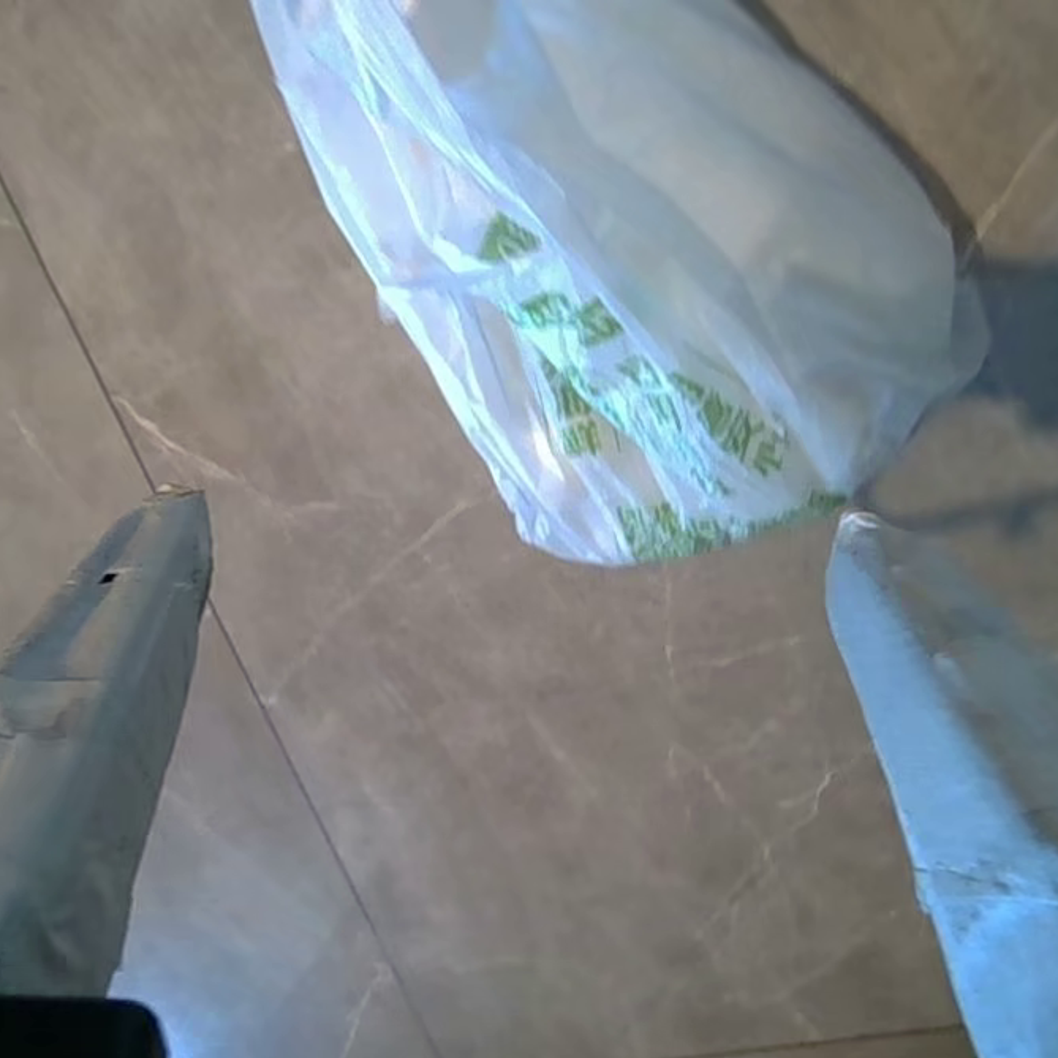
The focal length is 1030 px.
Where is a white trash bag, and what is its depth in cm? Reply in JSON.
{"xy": [649, 239], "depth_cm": 32.3}
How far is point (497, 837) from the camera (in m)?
0.684
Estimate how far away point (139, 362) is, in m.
0.662
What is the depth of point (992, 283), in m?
0.481
